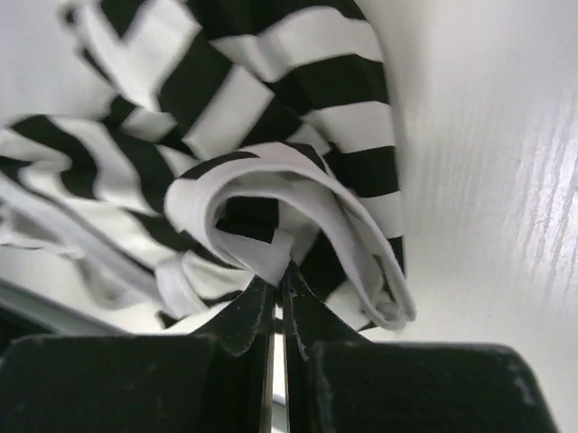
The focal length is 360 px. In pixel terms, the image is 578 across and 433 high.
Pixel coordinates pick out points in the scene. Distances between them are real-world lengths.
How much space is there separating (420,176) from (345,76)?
0.206 ft

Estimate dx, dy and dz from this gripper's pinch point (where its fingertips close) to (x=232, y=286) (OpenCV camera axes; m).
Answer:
(-0.026, 0.015, 0.039)

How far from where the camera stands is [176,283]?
186 millimetres

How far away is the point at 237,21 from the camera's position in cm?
13.0

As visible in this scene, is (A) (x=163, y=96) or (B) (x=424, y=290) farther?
(B) (x=424, y=290)

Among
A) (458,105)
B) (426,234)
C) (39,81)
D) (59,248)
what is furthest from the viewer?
(39,81)

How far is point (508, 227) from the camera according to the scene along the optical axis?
0.538ft

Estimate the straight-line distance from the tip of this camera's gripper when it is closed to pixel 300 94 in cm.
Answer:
7.4

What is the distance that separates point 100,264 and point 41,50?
189 millimetres

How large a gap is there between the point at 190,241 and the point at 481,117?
153 millimetres

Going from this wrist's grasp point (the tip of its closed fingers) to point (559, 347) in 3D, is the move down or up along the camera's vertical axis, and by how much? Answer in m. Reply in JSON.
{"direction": "down", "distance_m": 0.041}

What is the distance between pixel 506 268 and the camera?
16.9 centimetres

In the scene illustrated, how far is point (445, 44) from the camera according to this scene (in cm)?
15.6

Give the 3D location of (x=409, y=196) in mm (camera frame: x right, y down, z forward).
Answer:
(61, -12, 179)

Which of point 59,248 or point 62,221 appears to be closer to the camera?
point 62,221

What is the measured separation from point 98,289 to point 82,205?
0.07m

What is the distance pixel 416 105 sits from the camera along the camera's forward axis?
0.549ft

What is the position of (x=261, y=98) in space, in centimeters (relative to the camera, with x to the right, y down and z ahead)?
(-1.1, -4.8, 14.1)

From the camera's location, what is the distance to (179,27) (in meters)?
0.12

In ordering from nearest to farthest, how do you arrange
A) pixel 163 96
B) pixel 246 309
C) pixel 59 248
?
pixel 246 309 < pixel 163 96 < pixel 59 248

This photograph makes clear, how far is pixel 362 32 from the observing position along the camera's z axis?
15.0 centimetres

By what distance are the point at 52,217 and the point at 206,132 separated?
4.55 inches

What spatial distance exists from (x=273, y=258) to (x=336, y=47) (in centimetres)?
8.9

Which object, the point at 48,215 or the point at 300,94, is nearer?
the point at 300,94

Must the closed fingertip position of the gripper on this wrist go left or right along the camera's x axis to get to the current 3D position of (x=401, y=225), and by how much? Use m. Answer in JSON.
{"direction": "right", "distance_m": 0.057}

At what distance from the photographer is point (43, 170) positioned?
18.7 centimetres

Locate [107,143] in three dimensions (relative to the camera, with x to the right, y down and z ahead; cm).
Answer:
(-9.7, -4.1, 18.9)
